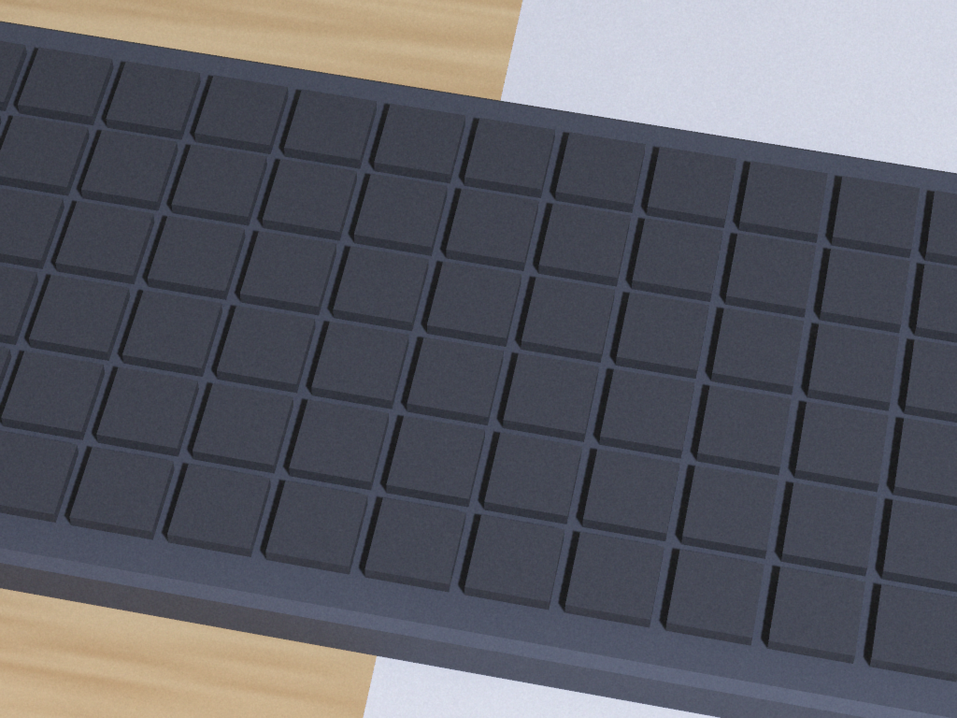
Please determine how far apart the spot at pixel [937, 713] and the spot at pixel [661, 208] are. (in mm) 123 mm.
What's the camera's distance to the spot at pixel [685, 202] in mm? 585 mm.
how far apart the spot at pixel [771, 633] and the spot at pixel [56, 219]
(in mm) 169 mm.
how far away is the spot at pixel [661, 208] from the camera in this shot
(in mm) 584 mm.
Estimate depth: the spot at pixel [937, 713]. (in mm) 522 mm.
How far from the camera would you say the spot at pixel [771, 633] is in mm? 528 mm.
